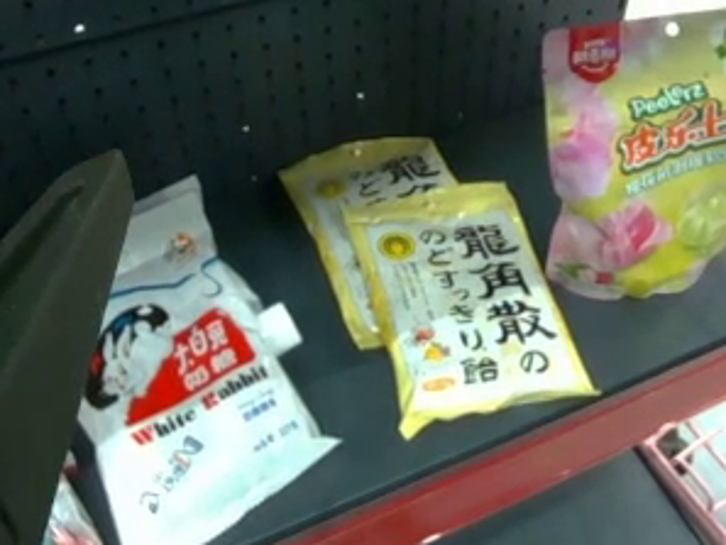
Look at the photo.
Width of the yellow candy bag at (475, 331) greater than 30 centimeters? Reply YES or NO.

NO

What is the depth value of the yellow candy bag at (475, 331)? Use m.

0.542

